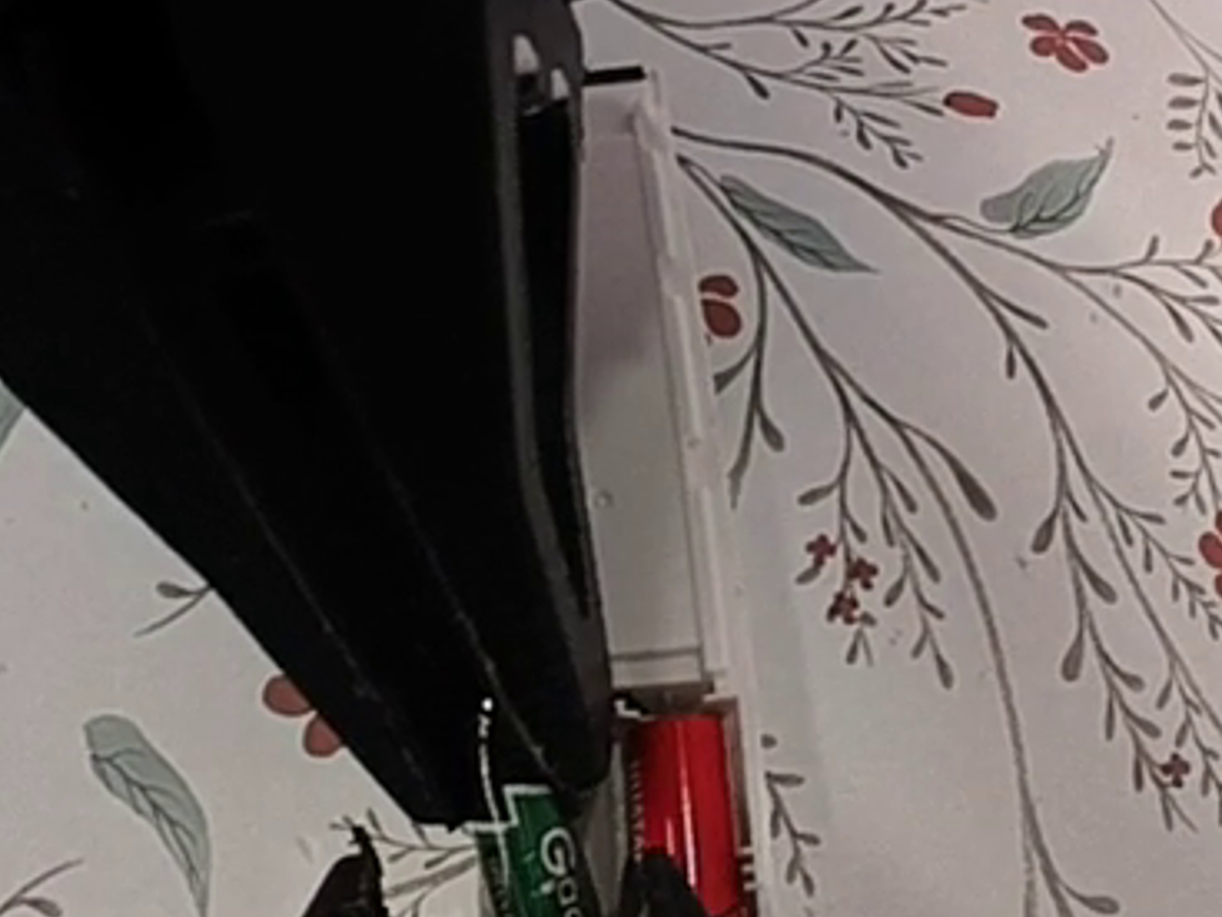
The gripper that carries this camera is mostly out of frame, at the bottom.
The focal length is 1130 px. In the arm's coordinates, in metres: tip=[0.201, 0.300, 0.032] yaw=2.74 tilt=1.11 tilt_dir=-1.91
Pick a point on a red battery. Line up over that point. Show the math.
Red battery: pixel (682, 752)
Going straight down, the gripper lands at: (497, 894)
Offset right in the image ≈ 0.018 m
Offset up in the image ≈ 0.014 m
Image right, in the arm's axes = (cos(yaw), sin(yaw)) = (cos(2.74), sin(2.74)) = (-0.920, 0.391)
Image up, in the arm's axes = (-sin(yaw), cos(yaw)) = (-0.391, -0.920)
Move = offset right × image right + offset up × image up = 0.018 × (-0.920, 0.391) + 0.014 × (-0.391, -0.920) = (-0.022, -0.006) m
New position = tip + move = (0.201, 0.300) + (-0.022, -0.006) = (0.179, 0.294) m
Distance to move = √((-0.022)² + (-0.006)²) = 0.023 m
Lined up before the move (within 0.02 m)? 0.023 ≥ 0.02, so no
